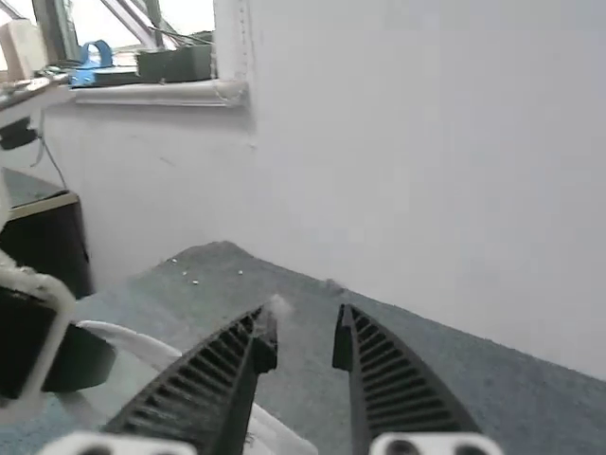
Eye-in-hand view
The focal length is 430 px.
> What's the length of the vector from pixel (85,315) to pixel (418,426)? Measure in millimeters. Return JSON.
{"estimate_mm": 543}
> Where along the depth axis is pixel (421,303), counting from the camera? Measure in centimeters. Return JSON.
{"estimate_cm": 48.8}
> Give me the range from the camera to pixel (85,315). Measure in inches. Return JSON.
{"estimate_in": 20.8}
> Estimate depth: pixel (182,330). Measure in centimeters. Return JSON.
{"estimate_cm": 48.8}
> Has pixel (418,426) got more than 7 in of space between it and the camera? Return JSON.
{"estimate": false}
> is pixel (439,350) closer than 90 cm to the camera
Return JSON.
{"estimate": true}
